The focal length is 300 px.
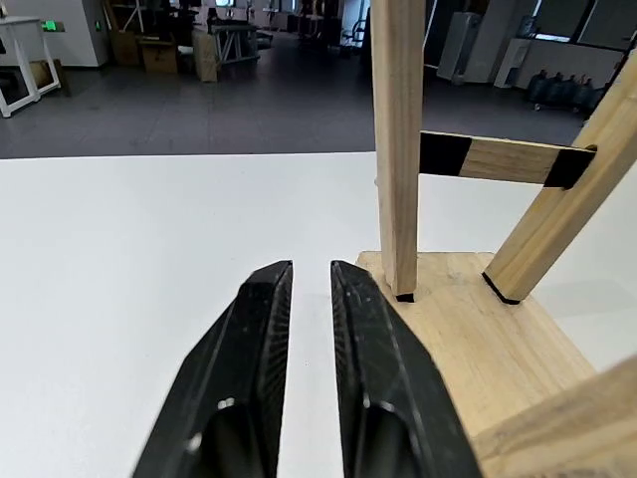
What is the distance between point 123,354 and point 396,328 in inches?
8.81

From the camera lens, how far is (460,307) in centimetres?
24.2

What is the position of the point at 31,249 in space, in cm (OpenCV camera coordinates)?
(-27.7, -0.6, 28.9)

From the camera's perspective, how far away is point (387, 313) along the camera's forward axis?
0.068m

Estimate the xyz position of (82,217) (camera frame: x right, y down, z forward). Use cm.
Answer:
(-26.2, -4.2, 33.4)

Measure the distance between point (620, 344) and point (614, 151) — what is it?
190 mm

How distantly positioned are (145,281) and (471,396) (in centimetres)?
27.1

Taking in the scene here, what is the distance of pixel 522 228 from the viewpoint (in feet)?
0.737

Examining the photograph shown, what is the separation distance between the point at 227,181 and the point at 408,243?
1.029 ft

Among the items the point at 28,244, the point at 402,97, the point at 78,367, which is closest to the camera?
the point at 402,97

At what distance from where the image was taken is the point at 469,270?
281 millimetres

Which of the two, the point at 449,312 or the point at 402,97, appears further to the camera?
the point at 449,312

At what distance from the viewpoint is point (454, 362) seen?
0.203m

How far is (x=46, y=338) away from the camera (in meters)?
0.220

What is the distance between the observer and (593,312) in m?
0.289

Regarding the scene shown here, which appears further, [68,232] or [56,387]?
[68,232]

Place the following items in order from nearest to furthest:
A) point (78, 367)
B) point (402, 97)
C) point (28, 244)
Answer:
point (402, 97), point (78, 367), point (28, 244)

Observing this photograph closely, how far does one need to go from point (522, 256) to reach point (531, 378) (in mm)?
86

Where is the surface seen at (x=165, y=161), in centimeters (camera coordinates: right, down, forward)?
(-23.0, -14.1, 45.4)

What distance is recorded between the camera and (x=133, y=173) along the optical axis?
1.374 feet

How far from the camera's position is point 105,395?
193 millimetres

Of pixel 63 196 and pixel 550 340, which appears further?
pixel 63 196

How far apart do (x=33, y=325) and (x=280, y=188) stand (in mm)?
298
